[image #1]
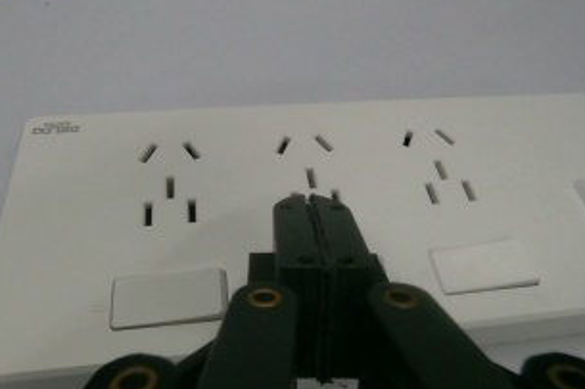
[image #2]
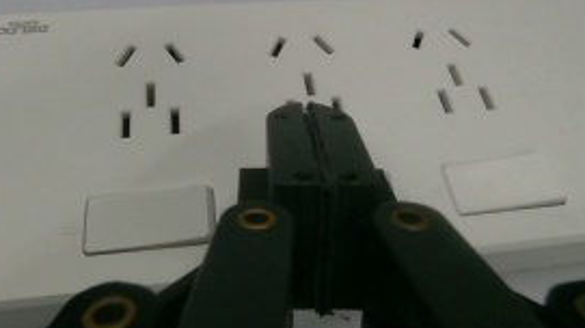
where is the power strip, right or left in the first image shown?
right
